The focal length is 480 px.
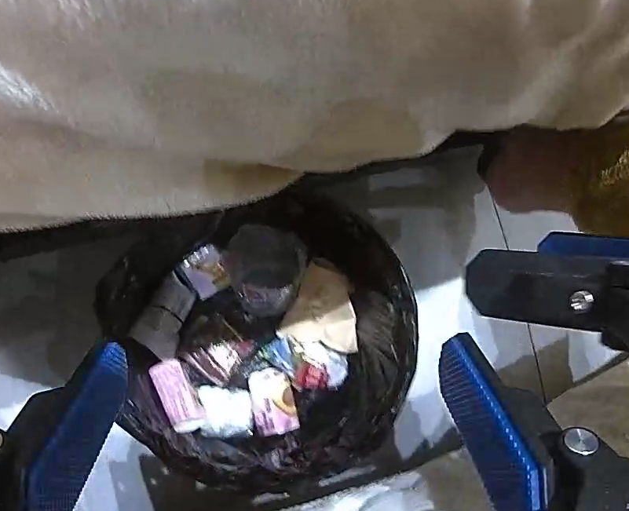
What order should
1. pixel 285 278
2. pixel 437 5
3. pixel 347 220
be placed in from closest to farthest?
pixel 437 5
pixel 347 220
pixel 285 278

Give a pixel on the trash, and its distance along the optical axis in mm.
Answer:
[231,361], 458 mm

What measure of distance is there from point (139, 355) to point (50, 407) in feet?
1.16

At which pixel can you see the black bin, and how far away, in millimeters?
[389, 323], 411 millimeters

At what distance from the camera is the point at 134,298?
0.41 m

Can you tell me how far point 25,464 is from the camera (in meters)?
0.07

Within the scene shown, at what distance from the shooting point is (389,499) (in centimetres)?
36.1

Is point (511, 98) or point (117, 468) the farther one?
point (117, 468)

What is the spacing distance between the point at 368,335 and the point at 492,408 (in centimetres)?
35.8

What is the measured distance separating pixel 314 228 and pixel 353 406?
16.6 centimetres

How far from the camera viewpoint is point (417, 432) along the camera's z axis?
1.758ft

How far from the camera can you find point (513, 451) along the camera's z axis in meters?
0.08

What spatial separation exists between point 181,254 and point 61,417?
378mm

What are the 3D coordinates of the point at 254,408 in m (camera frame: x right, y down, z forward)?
(-0.057, 0.150, 0.455)

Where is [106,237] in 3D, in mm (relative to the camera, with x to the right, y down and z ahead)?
(-216, -17, 473)

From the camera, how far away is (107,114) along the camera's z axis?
0.10 metres

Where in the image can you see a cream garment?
[159,27]

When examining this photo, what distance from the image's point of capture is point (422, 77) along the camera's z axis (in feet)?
0.46

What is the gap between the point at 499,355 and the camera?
57.9cm

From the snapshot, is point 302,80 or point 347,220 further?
point 347,220
